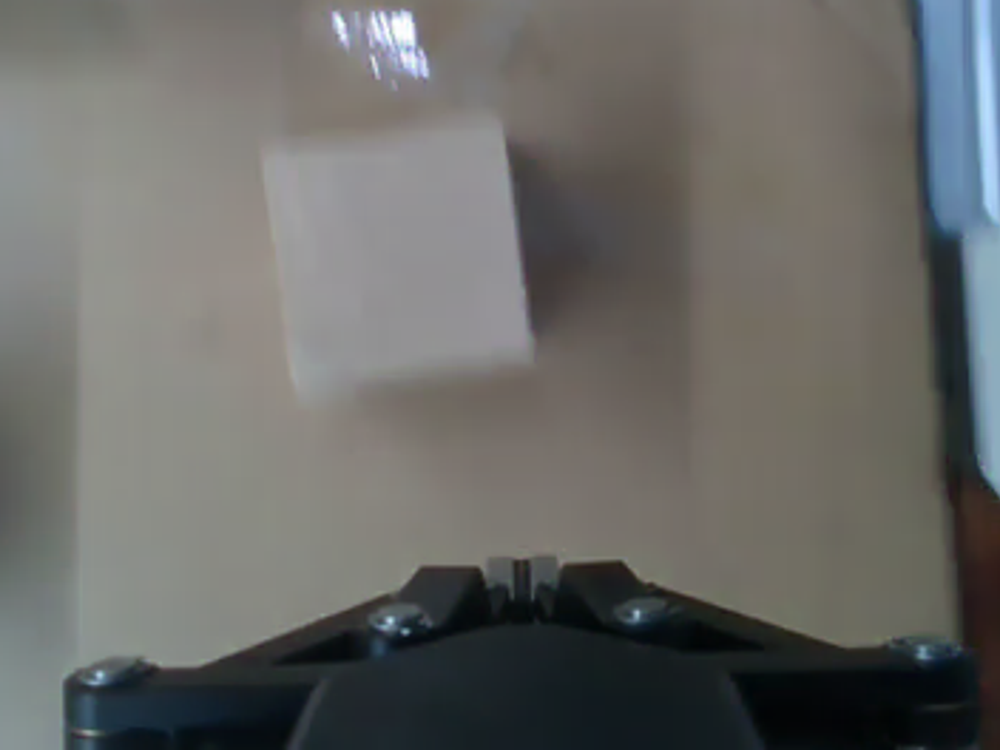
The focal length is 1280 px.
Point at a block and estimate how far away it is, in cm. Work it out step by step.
Location: (387, 200)
Edge pixels: (380, 131), (415, 379)
Apparent span = √((415 − 380)² + (379 − 131)²) = 250 px
Physical span ≈ 6.0 cm
Distance from the camera = focal length × physical span / apparent span = 1280 × 6.0 / 250 = 30.7 cm
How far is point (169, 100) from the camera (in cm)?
36.9
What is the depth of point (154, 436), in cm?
36.5
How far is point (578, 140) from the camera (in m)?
0.372
